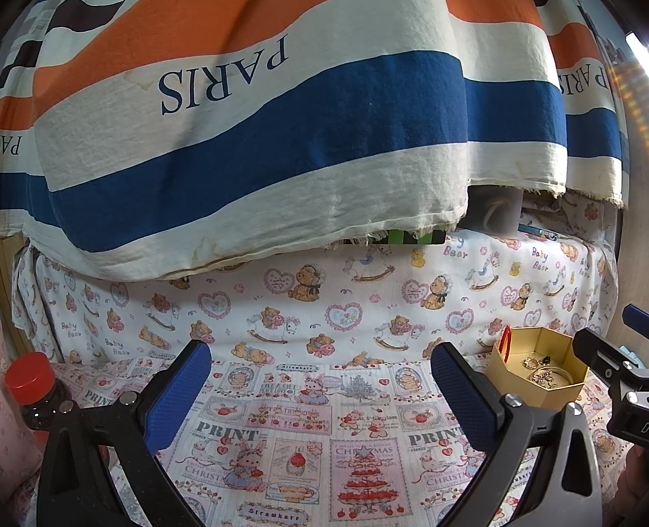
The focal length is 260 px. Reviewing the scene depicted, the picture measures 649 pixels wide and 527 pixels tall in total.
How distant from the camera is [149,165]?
6.22 inches

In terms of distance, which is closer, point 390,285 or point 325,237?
point 325,237

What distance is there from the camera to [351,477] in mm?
137

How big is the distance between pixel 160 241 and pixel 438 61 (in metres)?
0.246

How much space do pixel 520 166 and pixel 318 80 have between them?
194mm

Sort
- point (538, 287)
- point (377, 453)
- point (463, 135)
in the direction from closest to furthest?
1. point (463, 135)
2. point (377, 453)
3. point (538, 287)

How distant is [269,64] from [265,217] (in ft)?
0.402

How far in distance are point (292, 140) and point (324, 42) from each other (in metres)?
0.078

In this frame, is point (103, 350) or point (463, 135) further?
point (103, 350)

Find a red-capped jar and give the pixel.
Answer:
(34, 386)

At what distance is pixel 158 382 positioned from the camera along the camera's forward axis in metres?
0.069

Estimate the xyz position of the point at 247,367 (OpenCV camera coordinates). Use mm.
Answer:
(-83, 114, 261)

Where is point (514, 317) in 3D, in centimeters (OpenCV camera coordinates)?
(24.1, 6.7, 26.2)

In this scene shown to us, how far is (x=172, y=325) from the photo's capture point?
255 mm

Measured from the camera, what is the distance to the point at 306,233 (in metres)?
0.159

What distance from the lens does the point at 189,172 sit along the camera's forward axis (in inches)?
6.96

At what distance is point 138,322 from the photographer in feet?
0.828

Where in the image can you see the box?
[536,386]

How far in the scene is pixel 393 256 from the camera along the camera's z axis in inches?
9.23
